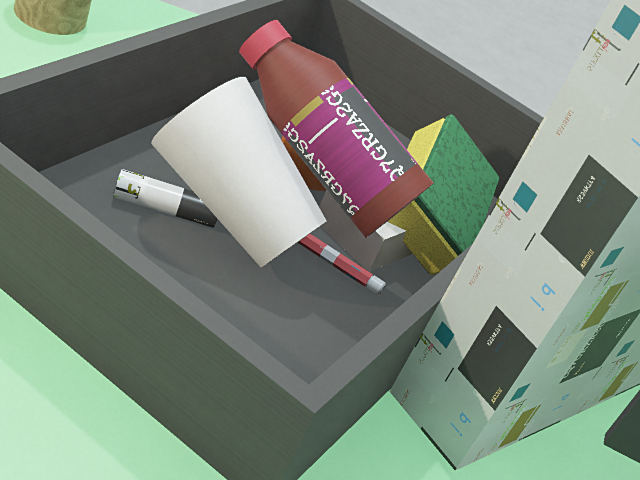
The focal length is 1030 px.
- depth of the pencil seen at (343, 264)
- Close to 65.1 centimetres.
- depth of pixel (393, 441)
- Close to 56.3 centimetres.
- depth of the cup seen at (241, 170)
- Close to 58.8 centimetres.
- depth of the battery seen at (163, 198)
- Close to 62.8 centimetres.
